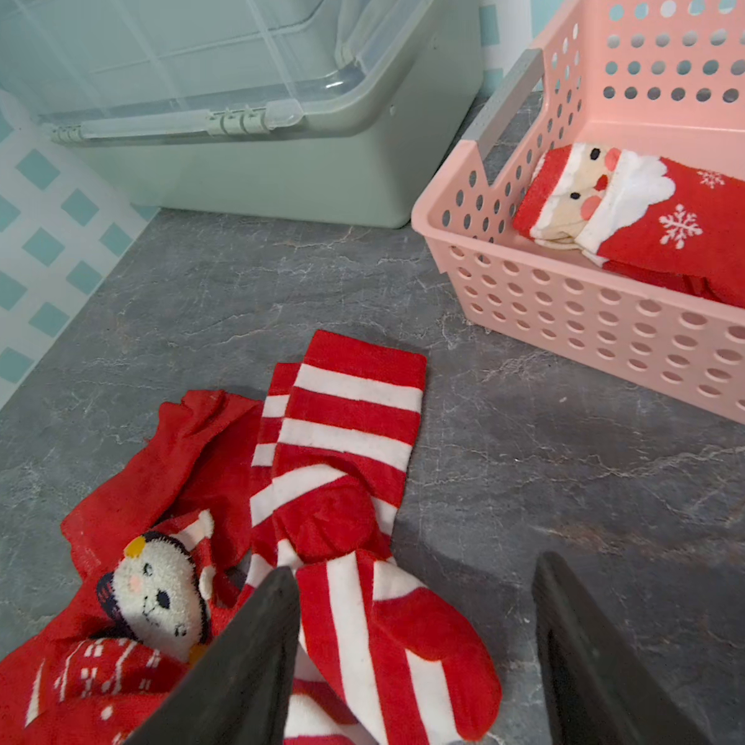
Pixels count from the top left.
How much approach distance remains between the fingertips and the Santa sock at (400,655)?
4.7cm
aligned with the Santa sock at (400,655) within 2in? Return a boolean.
false
